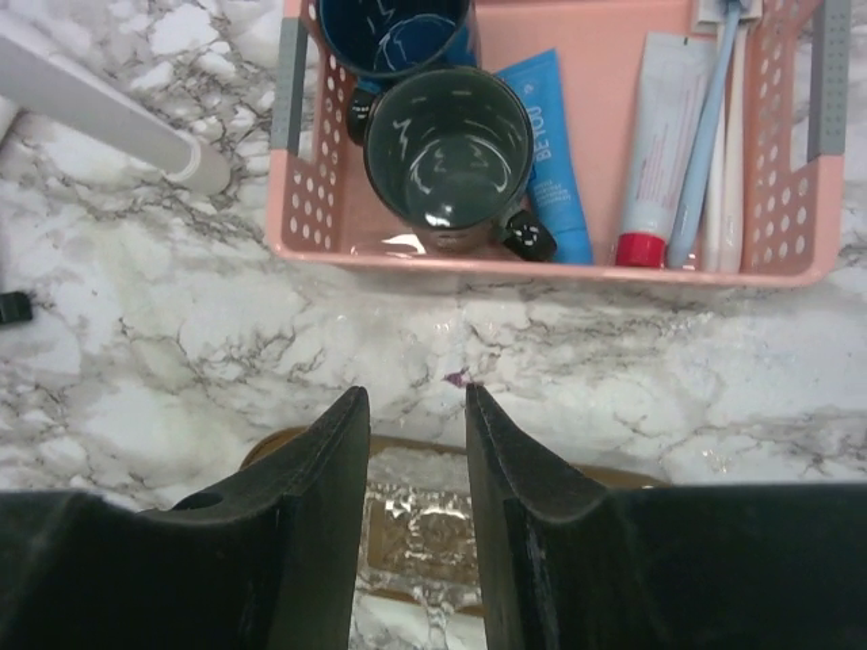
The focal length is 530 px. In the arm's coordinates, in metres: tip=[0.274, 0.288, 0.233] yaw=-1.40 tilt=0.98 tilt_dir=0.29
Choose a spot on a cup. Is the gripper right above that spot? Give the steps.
Cup: pixel (450, 132)
Going straight down, the gripper lands at: (490, 389)
Error right in the image ≈ -0.015 m
Error up in the image ≈ 0.158 m
Image right, in the arm's axes = (cos(yaw), sin(yaw)) = (cos(-1.40), sin(-1.40)) = (0.170, -0.985)
Image up, in the arm's axes = (-sin(yaw), cos(yaw)) = (0.985, 0.170)
Move = error right · image right + error up · image up = -0.015 · (0.170, -0.985) + 0.158 · (0.985, 0.170) = (0.153, 0.042) m
Target = tip + move = (0.274, 0.288) + (0.153, 0.042) = (0.427, 0.330) m
Distance to move = √(0.153² + 0.042²) = 0.159 m
Lined up (within 0.02 m)? 0.159 ≥ 0.02, so no
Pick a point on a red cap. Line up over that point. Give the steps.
Red cap: pixel (640, 249)
Going straight down, the gripper lands at: (490, 389)
Error right in the image ≈ 0.095 m
Error up in the image ≈ 0.082 m
Image right, in the arm's axes = (cos(yaw), sin(yaw)) = (cos(-1.40), sin(-1.40)) = (0.170, -0.985)
Image up, in the arm's axes = (-sin(yaw), cos(yaw)) = (0.985, 0.170)
Move = error right · image right + error up · image up = 0.095 · (0.170, -0.985) + 0.082 · (0.985, 0.170) = (0.097, -0.080) m
Target = tip + move = (0.274, 0.288) + (0.097, -0.080) = (0.371, 0.208) m
Distance to move = √(0.097² + (-0.080)²) = 0.126 m
Lined up to begin with (within 0.02 m)? 0.126 ≥ 0.02, so no
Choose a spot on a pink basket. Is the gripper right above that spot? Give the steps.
Pink basket: pixel (327, 215)
Going straight down, the gripper lands at: (490, 389)
Error right in the image ≈ -0.103 m
Error up in the image ≈ 0.118 m
Image right, in the arm's axes = (cos(yaw), sin(yaw)) = (cos(-1.40), sin(-1.40)) = (0.170, -0.985)
Image up, in the arm's axes = (-sin(yaw), cos(yaw)) = (0.985, 0.170)
Move = error right · image right + error up · image up = -0.103 · (0.170, -0.985) + 0.118 · (0.985, 0.170) = (0.099, 0.122) m
Target = tip + move = (0.274, 0.288) + (0.099, 0.122) = (0.373, 0.410) m
Distance to move = √(0.099² + 0.122²) = 0.157 m
Lined up (within 0.02 m)? 0.157 ≥ 0.02, so no
